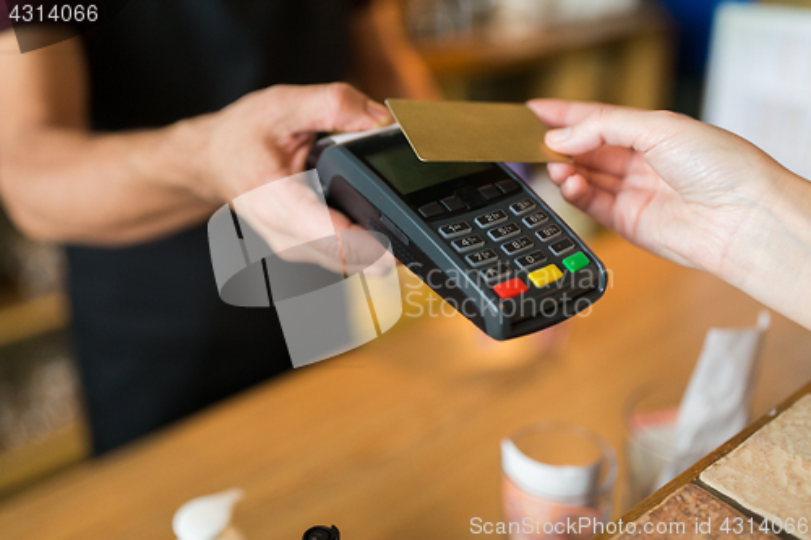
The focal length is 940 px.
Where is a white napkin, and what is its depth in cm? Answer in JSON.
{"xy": [716, 394], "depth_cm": 51.2}
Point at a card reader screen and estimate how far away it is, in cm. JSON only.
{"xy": [417, 169], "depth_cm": 46.6}
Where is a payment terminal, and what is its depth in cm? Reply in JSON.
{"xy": [463, 232], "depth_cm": 44.8}
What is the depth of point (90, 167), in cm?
60.7
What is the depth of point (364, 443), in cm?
60.4
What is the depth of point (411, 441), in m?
0.605
